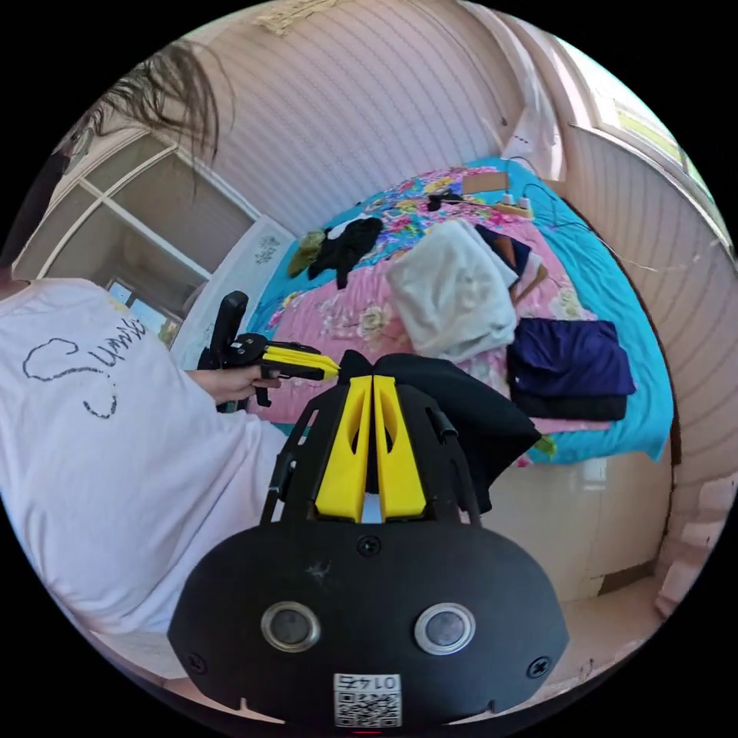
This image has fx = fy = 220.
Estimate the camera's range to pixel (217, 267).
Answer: About 133.3 centimeters from the camera.
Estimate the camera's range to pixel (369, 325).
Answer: About 78.9 centimeters from the camera.
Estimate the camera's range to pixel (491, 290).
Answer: About 36.1 centimeters from the camera.
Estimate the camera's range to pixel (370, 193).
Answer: About 142.4 centimeters from the camera.
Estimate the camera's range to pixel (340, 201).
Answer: About 150.3 centimeters from the camera.
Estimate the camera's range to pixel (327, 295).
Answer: About 102.7 centimeters from the camera.
